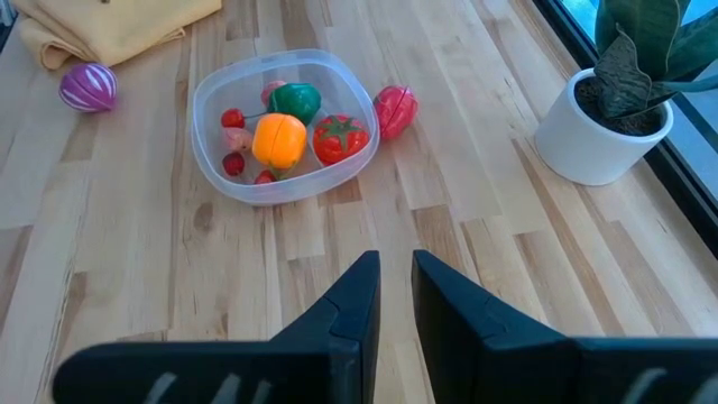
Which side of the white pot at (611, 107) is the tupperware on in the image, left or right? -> Left
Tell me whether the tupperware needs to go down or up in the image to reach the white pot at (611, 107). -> Up
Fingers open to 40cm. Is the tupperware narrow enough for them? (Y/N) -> Y
